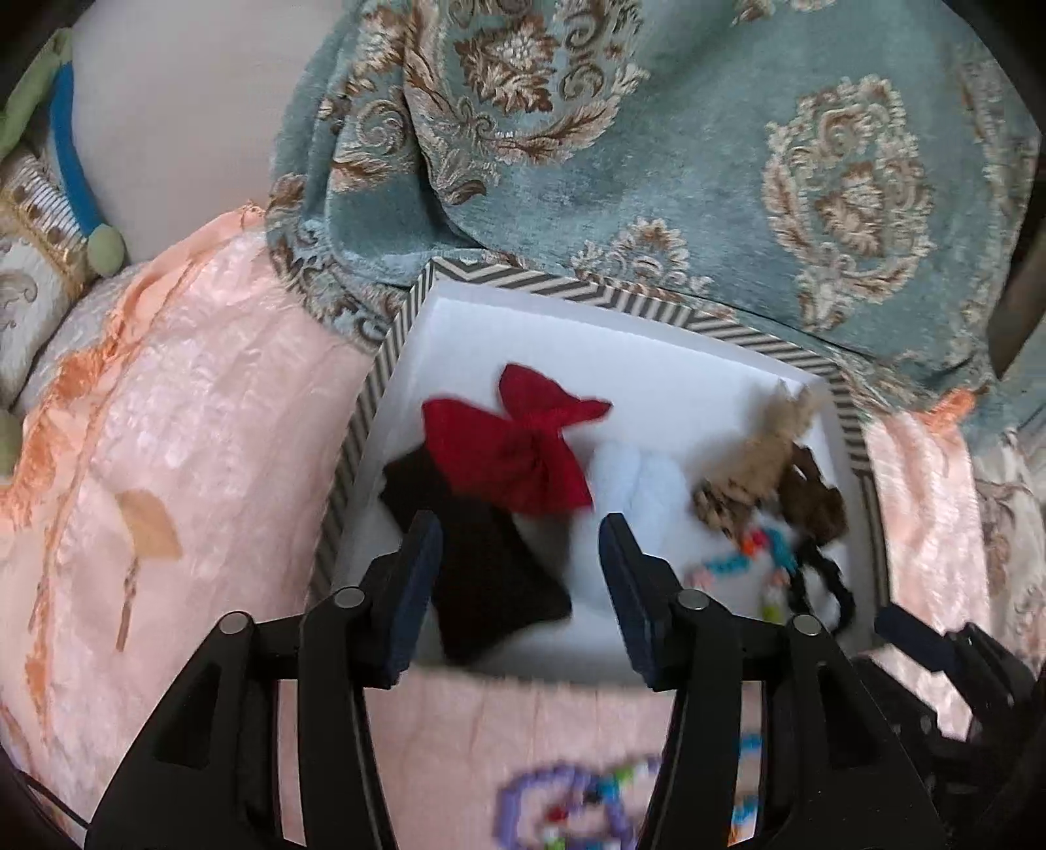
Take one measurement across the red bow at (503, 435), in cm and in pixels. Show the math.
True size ≈ 6.7 cm
Edge pixels: (423, 419), (569, 449)
Size in pixels = √((569 - 423)² + (449 - 419)²) = 149 px
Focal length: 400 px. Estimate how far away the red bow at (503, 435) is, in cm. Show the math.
Depth = focal length · true size / size in pixels = 400 · 6.7 / 149 = 18.0 cm
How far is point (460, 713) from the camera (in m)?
0.146
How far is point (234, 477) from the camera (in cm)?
18.7
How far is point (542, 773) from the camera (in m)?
0.131
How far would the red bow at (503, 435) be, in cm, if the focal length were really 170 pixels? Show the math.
Depth = focal length · true size / size in pixels = 170 · 6.7 / 149 = 7.6 cm
